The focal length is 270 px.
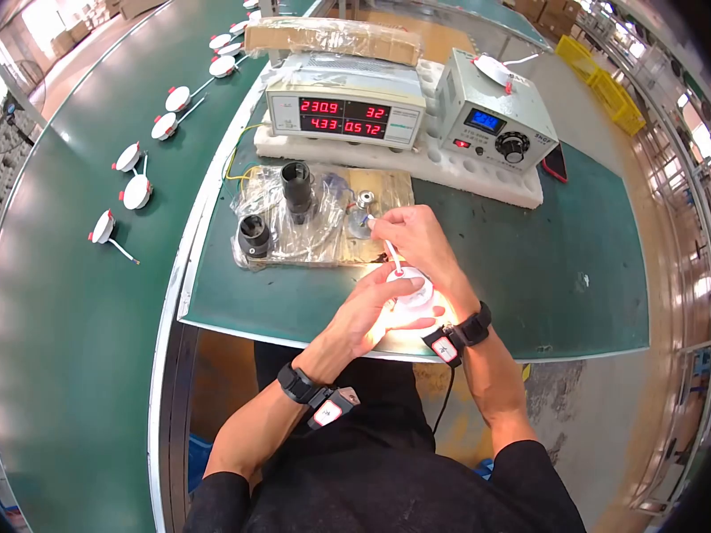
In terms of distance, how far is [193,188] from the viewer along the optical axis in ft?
1.448

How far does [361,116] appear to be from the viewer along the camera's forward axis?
33.2 centimetres

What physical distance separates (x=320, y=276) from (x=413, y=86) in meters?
0.314

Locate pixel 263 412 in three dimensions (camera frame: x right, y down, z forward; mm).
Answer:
(-107, 175, 279)

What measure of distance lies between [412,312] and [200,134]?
563 mm

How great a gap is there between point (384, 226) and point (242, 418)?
31.0 centimetres

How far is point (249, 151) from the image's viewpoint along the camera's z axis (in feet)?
1.463

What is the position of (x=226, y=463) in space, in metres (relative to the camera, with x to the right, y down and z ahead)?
(-0.160, 0.256, 0.254)

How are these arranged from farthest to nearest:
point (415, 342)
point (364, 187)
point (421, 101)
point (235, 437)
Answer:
point (364, 187), point (415, 342), point (421, 101), point (235, 437)

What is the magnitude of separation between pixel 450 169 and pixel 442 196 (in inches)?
2.13

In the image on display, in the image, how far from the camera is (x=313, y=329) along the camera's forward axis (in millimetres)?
382

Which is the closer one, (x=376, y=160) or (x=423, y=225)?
(x=423, y=225)

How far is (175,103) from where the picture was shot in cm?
47.7

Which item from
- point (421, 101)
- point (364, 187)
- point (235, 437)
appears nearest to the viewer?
point (235, 437)

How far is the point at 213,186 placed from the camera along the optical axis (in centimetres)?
42.7

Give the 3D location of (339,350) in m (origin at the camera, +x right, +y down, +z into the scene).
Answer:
(-0.017, 0.096, 0.302)

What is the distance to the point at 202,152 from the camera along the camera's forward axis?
1.534ft

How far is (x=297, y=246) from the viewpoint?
1.236 feet

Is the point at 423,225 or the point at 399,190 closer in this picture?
the point at 423,225

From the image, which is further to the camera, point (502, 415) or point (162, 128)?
point (162, 128)

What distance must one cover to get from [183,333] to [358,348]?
323mm

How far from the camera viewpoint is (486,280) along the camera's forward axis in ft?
1.383

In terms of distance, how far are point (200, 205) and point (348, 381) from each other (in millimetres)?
422
